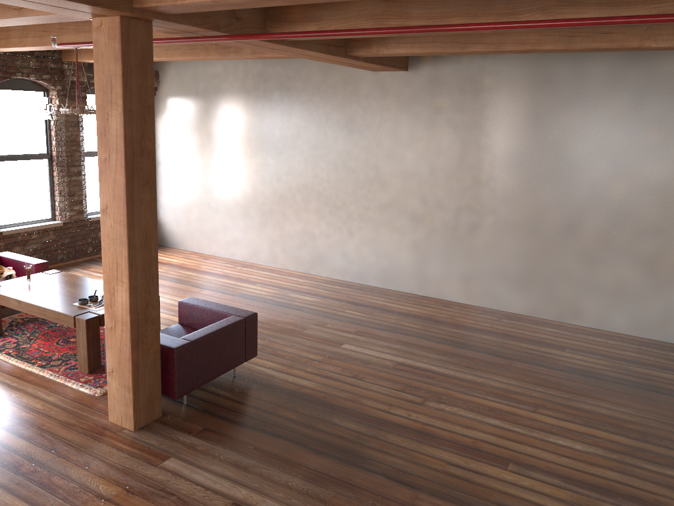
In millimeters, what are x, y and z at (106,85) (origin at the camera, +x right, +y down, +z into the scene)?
(-1628, -988, 4116)

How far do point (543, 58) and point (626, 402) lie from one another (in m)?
4.00

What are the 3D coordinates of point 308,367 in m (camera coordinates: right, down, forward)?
(-0.28, 1.41, 5.78)

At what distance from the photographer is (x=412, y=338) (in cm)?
665

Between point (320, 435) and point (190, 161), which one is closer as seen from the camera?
point (320, 435)

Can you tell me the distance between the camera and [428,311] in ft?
24.9

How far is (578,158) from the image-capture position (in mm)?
6985

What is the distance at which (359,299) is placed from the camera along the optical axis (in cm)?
799

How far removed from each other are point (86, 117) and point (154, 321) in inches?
119

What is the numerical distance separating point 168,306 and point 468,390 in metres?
3.98

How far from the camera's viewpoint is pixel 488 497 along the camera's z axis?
388 cm

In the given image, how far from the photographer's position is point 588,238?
706 centimetres

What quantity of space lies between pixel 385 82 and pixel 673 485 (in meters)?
5.76

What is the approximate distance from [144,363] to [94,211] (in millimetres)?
6030

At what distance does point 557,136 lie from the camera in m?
7.07

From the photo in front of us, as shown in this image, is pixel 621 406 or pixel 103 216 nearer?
pixel 103 216

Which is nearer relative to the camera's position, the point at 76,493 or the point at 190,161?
the point at 76,493

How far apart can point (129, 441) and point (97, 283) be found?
2517mm

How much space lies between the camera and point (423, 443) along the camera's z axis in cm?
450

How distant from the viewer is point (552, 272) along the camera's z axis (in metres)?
7.33

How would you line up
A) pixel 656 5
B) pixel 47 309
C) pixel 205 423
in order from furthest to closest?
pixel 47 309, pixel 205 423, pixel 656 5

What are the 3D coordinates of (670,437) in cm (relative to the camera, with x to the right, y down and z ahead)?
(269, 171, 471)

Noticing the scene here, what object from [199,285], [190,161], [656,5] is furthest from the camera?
[190,161]
